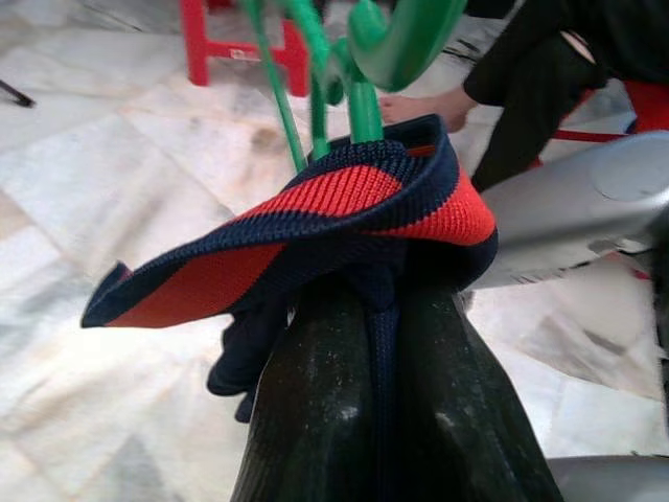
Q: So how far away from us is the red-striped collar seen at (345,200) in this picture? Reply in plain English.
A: The red-striped collar seen at (345,200) appears at a camera distance of 2.4 inches.
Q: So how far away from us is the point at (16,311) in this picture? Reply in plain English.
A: The point at (16,311) appears at a camera distance of 33.5 inches.
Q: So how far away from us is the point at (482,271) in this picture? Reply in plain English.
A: The point at (482,271) appears at a camera distance of 3.1 inches.
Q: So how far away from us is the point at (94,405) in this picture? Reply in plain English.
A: The point at (94,405) appears at a camera distance of 31.1 inches.
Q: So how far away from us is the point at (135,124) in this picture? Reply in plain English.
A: The point at (135,124) appears at a camera distance of 41.9 inches.
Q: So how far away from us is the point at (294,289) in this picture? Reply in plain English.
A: The point at (294,289) appears at a camera distance of 2.9 inches.
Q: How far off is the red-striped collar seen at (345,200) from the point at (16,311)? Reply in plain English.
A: The 3D distance between the point at (16,311) and the red-striped collar seen at (345,200) comes to 40.8 inches.
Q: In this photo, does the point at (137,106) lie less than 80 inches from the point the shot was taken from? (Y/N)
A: Y.
